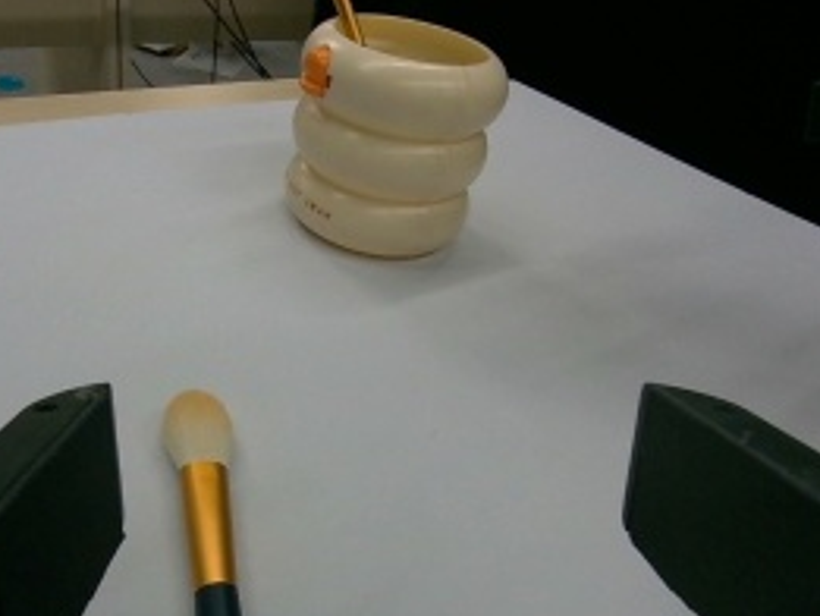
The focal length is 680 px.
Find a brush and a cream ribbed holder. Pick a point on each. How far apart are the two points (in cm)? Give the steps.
Brush: pixel (196, 425), depth ≈ 23.5 cm
Cream ribbed holder: pixel (400, 102), depth ≈ 30.4 cm
Gap across the image ≈ 16.0 cm
Depth gap = 30.4 − 23.5 = 6.9 cm
Distance = √(gap across the image² + depth gap²) = √(16.0² + 6.9²) = 17.4 cm
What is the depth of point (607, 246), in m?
0.428
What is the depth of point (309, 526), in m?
0.227
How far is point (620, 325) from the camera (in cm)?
35.8
